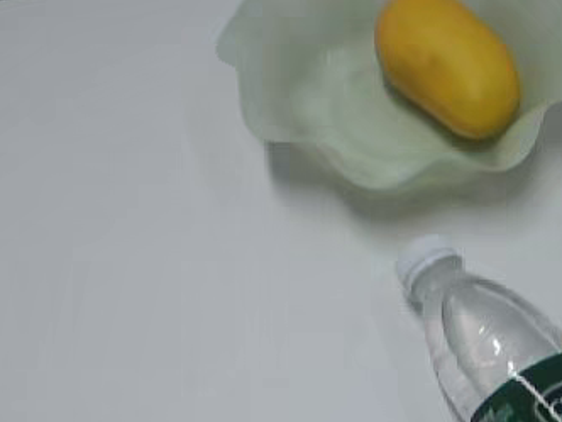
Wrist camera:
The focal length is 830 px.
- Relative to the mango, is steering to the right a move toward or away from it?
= toward
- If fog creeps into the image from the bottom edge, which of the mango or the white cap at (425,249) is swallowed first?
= the white cap
